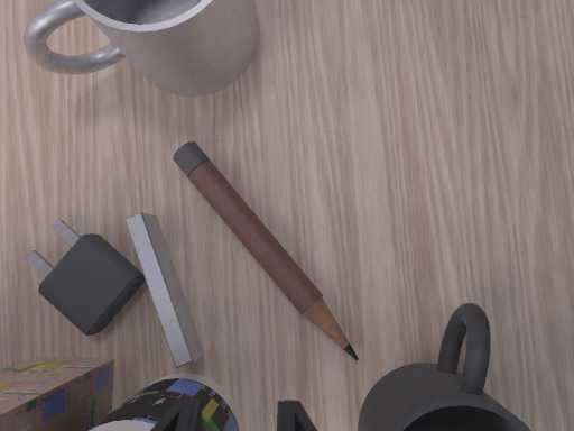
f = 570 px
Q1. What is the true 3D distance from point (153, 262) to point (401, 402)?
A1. 13.8 cm

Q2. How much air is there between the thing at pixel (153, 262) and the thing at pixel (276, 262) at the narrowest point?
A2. 2.8 cm

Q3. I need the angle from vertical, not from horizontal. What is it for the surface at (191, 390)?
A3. 0 degrees

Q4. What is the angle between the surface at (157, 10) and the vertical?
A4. 90 degrees

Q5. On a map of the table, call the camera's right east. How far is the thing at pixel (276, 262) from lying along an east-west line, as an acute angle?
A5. 50 degrees

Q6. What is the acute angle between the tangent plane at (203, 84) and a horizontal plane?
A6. 90 degrees

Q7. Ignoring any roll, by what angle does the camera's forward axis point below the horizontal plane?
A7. 85 degrees

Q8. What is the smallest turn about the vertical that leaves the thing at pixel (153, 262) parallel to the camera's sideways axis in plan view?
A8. 70 degrees

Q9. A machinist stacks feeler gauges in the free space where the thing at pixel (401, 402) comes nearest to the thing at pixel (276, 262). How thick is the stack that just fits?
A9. 1.6 cm

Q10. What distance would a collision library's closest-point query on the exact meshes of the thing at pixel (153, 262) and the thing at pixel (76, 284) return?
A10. 0.6 cm

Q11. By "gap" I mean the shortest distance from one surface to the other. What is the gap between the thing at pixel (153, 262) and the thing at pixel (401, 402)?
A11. 9.0 cm

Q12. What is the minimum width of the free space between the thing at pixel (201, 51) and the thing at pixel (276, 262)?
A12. 2.8 cm

